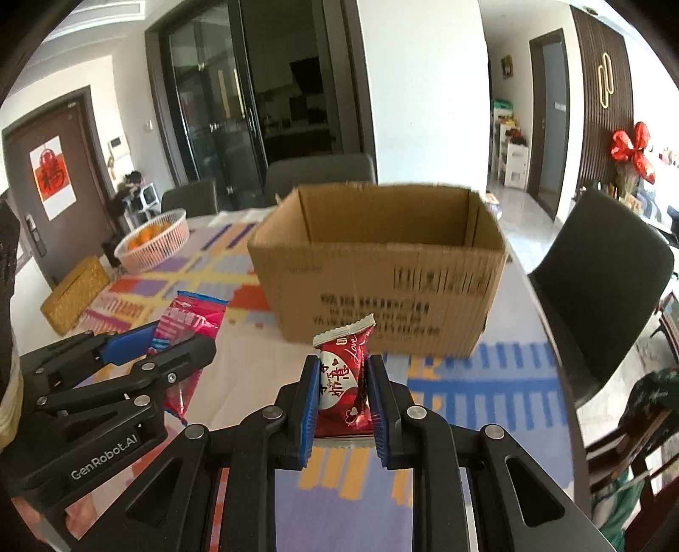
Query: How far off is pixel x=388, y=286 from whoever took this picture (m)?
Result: 0.223 m.
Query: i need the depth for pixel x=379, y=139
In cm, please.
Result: 117.3 cm.
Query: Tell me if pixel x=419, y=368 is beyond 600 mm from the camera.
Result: No.
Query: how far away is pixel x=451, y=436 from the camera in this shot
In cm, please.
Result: 6.3 cm.
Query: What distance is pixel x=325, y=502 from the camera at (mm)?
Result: 178 mm.
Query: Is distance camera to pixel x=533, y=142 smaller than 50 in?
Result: No.
